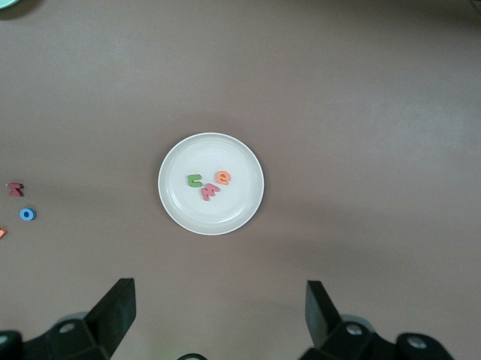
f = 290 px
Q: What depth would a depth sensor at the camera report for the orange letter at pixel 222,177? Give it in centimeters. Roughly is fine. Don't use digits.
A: fifty-six centimetres
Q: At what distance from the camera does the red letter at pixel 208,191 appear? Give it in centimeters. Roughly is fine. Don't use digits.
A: fifty-seven centimetres
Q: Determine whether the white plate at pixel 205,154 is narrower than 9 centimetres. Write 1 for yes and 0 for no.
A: 0
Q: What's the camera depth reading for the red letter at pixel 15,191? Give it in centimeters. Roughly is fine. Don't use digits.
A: fifty-five centimetres
